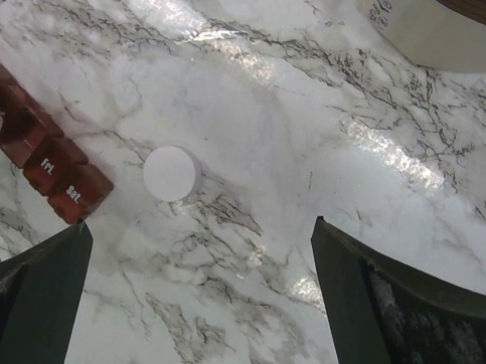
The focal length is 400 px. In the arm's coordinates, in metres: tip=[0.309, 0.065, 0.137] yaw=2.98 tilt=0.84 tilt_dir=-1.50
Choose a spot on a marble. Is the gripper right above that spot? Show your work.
Marble: at (231, 51)
Where the gripper would land: (252, 200)
Offset right in the image ≈ -0.013 m
Offset up in the image ≈ 0.099 m
Image right, in the arm's axes = (cos(yaw), sin(yaw)) = (cos(2.98), sin(2.98)) = (-0.987, 0.161)
Image up, in the arm's axes = (-sin(yaw), cos(yaw)) = (-0.161, -0.987)
Move = offset right * image right + offset up * image up = -0.013 * (-0.987, 0.161) + 0.099 * (-0.161, -0.987) = (-0.003, -0.100) m
Goal = tip + move = (0.309, 0.065) + (-0.003, -0.100) = (0.306, -0.035) m
Length of the move = sqrt((-0.003)^2 + (-0.100)^2) = 0.100 m
Lined up (within 0.02 m)? 0.100 >= 0.02, so no
